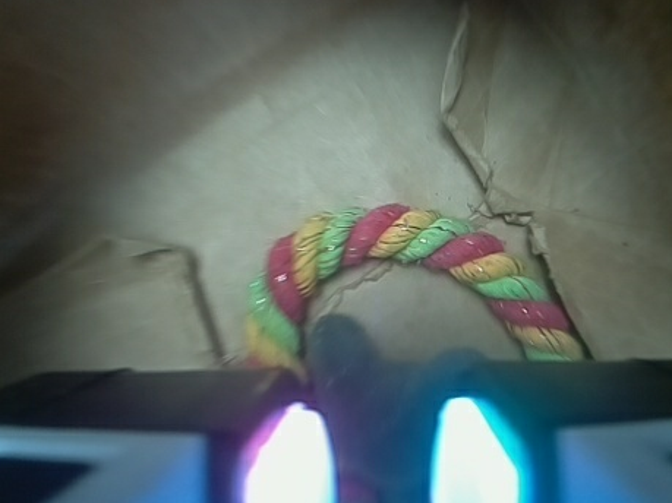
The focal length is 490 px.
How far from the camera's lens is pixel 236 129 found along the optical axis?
161 mm

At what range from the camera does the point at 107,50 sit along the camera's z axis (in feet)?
0.437

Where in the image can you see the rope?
(401, 247)

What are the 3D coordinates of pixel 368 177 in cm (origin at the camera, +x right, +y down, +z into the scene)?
(1.1, -2.5, 16.1)

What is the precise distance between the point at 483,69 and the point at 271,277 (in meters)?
0.098

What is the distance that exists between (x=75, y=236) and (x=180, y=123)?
5.0 centimetres

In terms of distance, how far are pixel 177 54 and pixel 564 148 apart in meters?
0.130

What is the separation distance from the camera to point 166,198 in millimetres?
160

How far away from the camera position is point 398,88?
6.38 inches

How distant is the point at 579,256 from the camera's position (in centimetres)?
15.6

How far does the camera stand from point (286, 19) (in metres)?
0.153

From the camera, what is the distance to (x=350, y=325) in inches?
6.25

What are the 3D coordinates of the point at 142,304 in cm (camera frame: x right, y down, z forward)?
(-6.1, 1.7, 15.5)

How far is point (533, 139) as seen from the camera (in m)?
0.158

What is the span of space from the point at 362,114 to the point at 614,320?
0.108 metres
